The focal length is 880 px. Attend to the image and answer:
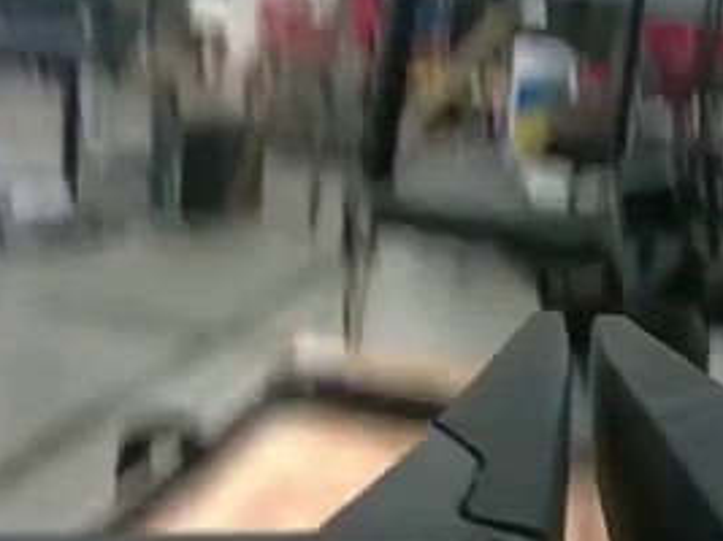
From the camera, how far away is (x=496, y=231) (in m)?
1.342

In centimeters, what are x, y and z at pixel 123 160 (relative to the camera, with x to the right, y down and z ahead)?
(-125.7, -60.2, 494.1)

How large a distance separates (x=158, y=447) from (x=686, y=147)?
551 mm

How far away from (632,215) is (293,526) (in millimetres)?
401

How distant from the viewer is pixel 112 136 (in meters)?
4.902

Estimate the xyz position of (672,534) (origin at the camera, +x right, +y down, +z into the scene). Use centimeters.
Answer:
(2.5, 2.1, 6.9)

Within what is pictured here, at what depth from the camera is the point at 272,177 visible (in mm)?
4849

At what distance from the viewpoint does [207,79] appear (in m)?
4.727

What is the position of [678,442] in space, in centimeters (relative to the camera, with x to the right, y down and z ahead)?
(2.6, 1.4, 7.0)

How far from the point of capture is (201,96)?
476.1cm

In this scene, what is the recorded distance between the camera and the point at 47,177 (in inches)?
196.61

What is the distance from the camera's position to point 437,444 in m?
0.072

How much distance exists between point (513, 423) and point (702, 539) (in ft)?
0.061

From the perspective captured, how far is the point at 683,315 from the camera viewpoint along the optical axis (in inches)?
28.66

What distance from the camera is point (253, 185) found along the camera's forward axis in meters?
4.885
